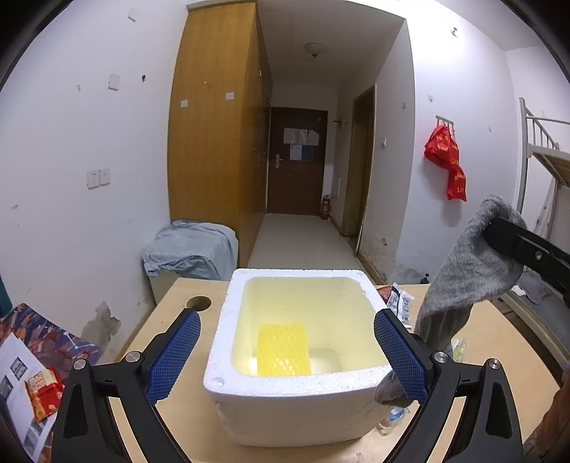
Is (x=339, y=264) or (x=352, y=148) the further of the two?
(x=352, y=148)

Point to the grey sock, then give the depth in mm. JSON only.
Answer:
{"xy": [463, 281], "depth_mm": 78}

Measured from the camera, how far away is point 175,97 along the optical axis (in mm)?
1236

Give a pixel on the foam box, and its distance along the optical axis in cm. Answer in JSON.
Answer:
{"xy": [295, 402], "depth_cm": 12.9}

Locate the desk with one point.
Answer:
[499,338]

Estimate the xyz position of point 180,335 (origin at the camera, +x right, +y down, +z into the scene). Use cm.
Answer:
(-4.8, 4.0, 8.7)

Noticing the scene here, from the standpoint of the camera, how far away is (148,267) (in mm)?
1183

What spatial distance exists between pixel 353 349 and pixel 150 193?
152.8 centimetres

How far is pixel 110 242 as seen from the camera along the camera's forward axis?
0.90 m

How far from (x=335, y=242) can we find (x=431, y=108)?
2112 millimetres

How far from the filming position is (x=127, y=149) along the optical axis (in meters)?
0.93

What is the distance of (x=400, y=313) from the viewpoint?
1.398 ft

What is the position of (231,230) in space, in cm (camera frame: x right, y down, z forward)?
(-41.4, -12.8, 160.5)

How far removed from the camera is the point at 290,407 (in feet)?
0.43

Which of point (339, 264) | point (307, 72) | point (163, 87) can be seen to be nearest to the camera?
point (163, 87)

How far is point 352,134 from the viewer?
2656mm

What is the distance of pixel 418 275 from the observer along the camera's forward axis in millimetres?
1708

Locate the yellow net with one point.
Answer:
[283, 349]

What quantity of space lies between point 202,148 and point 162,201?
19.70 inches

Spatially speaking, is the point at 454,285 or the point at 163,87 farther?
the point at 163,87

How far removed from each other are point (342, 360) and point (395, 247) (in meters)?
1.62
